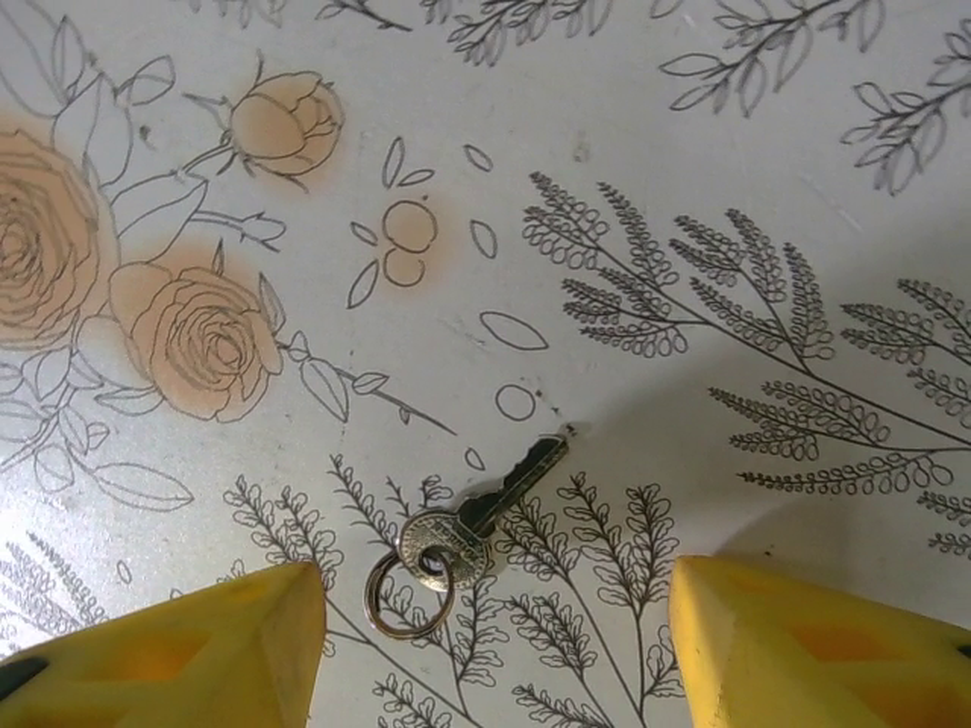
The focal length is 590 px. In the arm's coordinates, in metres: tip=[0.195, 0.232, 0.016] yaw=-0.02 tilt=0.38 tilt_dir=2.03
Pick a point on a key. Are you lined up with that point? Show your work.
Key: pixel (436, 534)
Where the gripper would land: (502, 574)
Error right in the picture ≈ -0.011 m
Error up in the picture ≈ 0.007 m
Picture right, in the arm's axes = (cos(yaw), sin(yaw)) = (cos(-0.02), sin(-0.02)) = (1.000, -0.020)
Picture up, in the arm's axes = (-sin(yaw), cos(yaw)) = (0.020, 1.000)
Move = error right * picture right + error up * picture up = -0.011 * (1.000, -0.020) + 0.007 * (0.020, 1.000) = (-0.011, 0.007) m
Goal = tip + move = (0.195, 0.232) + (-0.011, 0.007) = (0.184, 0.239) m
Distance to move = sqrt((-0.011)^2 + 0.007^2) = 0.013 m
Lined up (within 0.02 m)? 0.013 < 0.02, so yes
